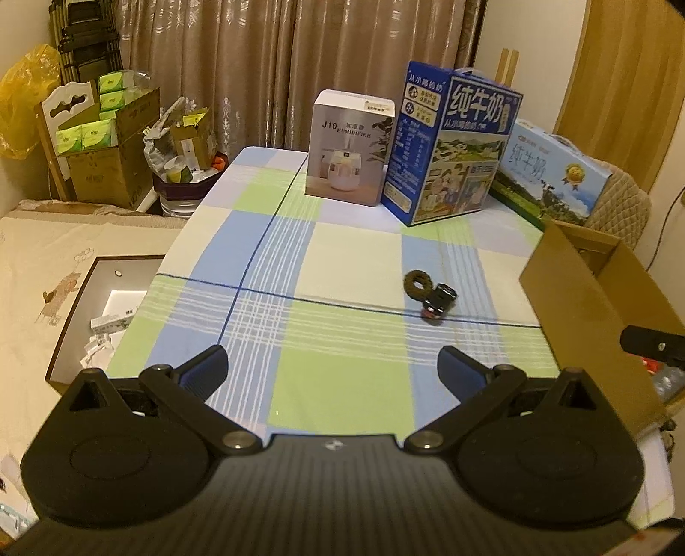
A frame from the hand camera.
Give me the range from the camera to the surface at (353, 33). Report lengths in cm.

~115.5 cm.

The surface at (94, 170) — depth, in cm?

~85.2 cm.

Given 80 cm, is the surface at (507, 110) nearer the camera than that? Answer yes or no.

Yes.

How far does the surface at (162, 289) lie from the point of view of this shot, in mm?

~381 mm.

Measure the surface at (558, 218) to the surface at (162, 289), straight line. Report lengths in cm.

~76.8 cm.

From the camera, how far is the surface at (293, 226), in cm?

~51.3 cm.

